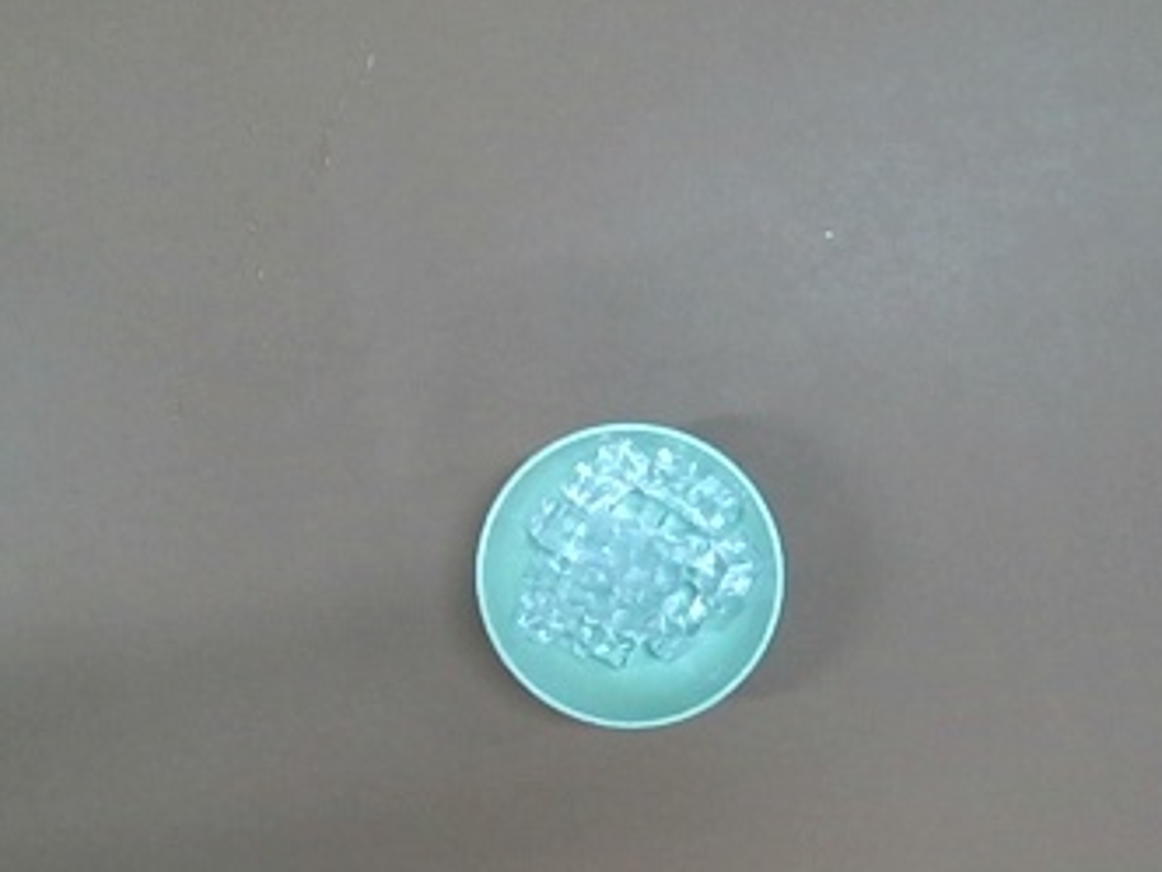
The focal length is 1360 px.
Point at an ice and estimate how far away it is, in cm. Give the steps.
Location: (635, 558)
Edges: (533, 540), (755, 574)
Size in pixels = √((755 - 533)² + (574 - 540)²) = 225 px
True size ≈ 10.2 cm
Distance = focal length × true size / size in pixels = 1360 × 10.2 / 225 = 61.7 cm
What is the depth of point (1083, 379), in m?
0.627
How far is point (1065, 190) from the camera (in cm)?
61.3
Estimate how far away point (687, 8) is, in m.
0.599
